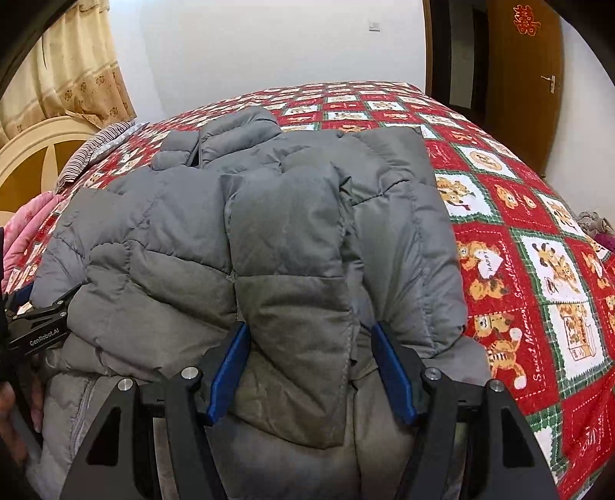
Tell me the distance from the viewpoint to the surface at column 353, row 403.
I'd estimate 82 mm.

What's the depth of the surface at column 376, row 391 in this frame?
Around 81 mm.

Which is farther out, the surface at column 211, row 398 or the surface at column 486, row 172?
The farther one is the surface at column 486, row 172.

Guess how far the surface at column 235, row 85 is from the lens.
1436 mm or so.

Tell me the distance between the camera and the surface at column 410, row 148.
Close to 145 mm.

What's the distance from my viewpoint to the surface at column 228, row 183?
The camera is 131 mm from the surface at column 228, row 183.

